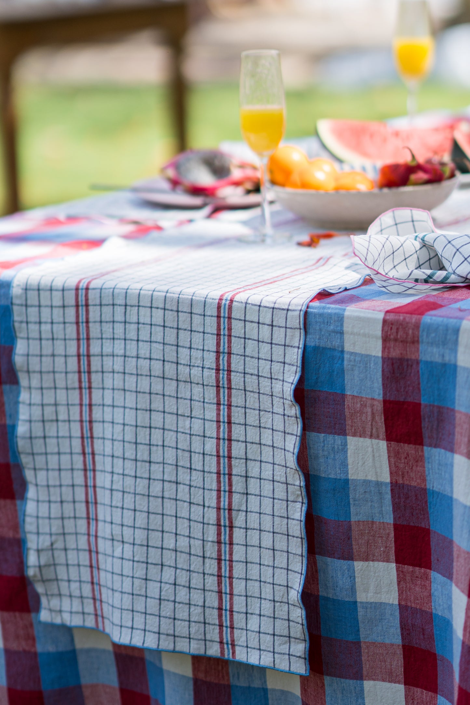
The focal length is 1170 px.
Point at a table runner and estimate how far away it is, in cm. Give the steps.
Location: (171, 440)
Endpoints: (164, 232), (178, 648)
Span in the image = √((178 − 164)² + (648 − 232)²) = 416 px
Actual span ≈ 43.5 cm
Distance from the camera = focal length × actual span / span in the image = 1170 × 43.5 / 416 = 122.3 cm
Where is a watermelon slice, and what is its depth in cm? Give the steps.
Location: (382, 141)
Endpoints: (319, 137), (451, 144)
Span in the image = √((451 − 319)² + (144 − 137)²) = 132 px
Actual span ≈ 19.7 cm
Distance from the camera = focal length × actual span / span in the image = 1170 × 19.7 / 132 = 174.6 cm
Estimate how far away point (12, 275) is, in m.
1.282
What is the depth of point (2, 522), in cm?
133.5
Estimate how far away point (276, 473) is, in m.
1.160
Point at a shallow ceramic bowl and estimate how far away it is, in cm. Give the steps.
Location: (360, 203)
Endpoints: (284, 207), (451, 192)
Span in the image = √((451 − 284)² + (207 − 192)²) = 168 px
Actual span ≈ 20.5 cm
Distance from the camera = focal length × actual span / span in the image = 1170 × 20.5 / 168 = 142.8 cm
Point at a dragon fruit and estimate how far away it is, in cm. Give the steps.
Location: (211, 173)
Endpoints: (163, 167), (259, 179)
Span in the image = √((259 − 163)² + (179 − 167)²) = 97 px
Actual span ≈ 14.0 cm
Distance from the camera = focal length × actual span / span in the image = 1170 × 14.0 / 97 = 168.9 cm
